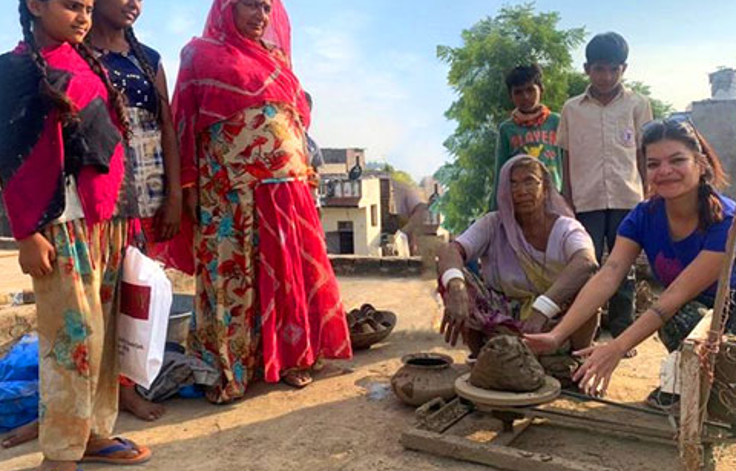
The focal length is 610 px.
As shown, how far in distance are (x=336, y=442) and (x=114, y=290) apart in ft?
3.72

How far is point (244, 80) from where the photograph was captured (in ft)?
10.3

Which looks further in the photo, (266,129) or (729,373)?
(266,129)

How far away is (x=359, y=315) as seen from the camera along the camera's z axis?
4.33m

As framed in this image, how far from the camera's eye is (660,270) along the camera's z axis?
272 centimetres

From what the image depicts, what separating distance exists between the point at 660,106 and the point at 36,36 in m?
18.9

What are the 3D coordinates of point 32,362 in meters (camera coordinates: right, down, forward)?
(-1.71, 0.65, 3.18)

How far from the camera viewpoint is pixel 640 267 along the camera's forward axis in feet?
18.6

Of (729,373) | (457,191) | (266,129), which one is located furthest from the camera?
(457,191)

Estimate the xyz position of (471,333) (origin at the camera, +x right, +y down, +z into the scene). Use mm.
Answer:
(546, 516, 3194)

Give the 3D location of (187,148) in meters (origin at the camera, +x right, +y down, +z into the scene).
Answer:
(-0.94, -0.46, 3.20)

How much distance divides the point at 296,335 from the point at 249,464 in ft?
3.05

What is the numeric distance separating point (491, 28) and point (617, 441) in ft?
38.0

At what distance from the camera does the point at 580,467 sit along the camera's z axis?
2.17m

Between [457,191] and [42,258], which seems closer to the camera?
[42,258]

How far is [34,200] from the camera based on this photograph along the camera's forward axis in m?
2.11

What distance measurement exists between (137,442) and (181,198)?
44.8 inches

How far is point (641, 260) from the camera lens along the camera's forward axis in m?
5.69

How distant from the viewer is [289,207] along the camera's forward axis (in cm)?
331

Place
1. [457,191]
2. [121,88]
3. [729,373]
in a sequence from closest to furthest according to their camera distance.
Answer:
1. [729,373]
2. [121,88]
3. [457,191]

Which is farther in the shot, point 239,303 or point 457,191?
point 457,191

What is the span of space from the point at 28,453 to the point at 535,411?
2.20 metres

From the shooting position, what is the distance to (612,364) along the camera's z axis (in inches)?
82.7
